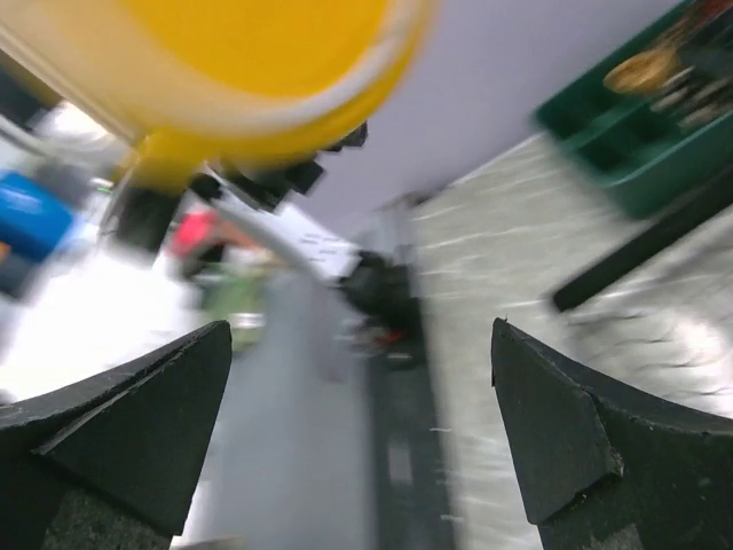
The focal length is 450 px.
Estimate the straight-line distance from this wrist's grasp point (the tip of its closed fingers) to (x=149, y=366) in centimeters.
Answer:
6.7

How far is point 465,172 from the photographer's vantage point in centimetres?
89.3

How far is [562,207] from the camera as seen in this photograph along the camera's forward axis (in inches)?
26.02

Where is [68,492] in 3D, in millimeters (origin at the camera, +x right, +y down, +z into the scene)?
(-48, 34, 70)

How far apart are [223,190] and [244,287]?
494 millimetres

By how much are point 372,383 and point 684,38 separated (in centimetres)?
65.2

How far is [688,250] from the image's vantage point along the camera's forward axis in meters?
0.509

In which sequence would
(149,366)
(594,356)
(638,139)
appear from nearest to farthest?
1. (149,366)
2. (594,356)
3. (638,139)

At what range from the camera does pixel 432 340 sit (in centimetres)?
66.4

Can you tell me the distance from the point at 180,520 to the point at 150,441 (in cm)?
2.8

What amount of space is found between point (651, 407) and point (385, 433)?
0.573 m

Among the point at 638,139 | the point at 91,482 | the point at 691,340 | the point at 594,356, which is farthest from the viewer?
the point at 638,139

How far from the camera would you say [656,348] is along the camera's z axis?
0.472m

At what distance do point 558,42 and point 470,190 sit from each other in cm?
27.2

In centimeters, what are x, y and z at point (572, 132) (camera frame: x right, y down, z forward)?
(31.7, -22.6, 72.0)

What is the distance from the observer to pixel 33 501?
0.064m

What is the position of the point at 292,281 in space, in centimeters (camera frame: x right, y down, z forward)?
(-18.0, 1.8, 98.7)

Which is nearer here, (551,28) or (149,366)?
(149,366)

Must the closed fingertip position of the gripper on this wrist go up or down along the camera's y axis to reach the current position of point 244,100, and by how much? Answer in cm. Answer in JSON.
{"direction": "up", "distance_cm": 5.1}

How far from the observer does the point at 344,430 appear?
66.3 centimetres

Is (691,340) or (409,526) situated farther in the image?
(409,526)

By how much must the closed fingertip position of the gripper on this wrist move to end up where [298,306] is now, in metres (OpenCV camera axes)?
(-0.152, 0.050, 0.774)

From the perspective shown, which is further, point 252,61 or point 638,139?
point 638,139

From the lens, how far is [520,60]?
74.3 centimetres

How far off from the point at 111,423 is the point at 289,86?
0.071 metres

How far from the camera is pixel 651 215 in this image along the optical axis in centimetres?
56.3

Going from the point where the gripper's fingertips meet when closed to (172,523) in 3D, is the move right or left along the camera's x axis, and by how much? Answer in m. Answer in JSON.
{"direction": "left", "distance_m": 0.042}
